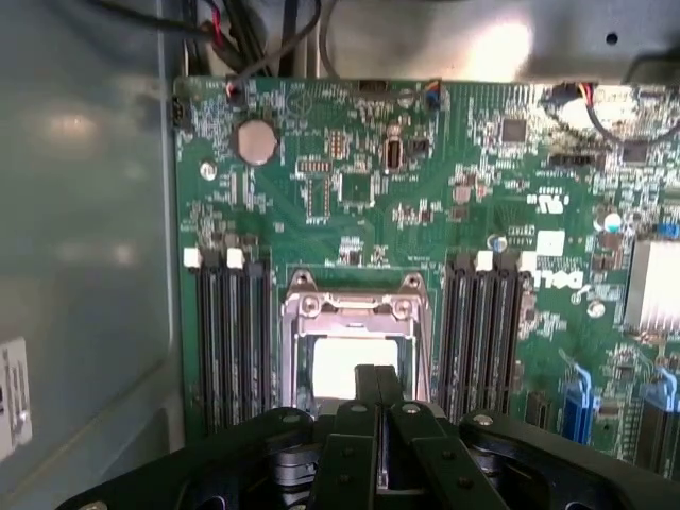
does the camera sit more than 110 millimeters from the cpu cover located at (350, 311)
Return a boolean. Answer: True
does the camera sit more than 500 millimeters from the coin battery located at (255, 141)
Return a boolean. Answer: False
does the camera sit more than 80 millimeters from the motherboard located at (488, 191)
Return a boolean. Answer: True
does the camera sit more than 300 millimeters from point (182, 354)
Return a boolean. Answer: False
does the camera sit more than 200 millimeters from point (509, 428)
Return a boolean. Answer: False
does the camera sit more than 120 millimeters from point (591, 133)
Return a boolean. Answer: True
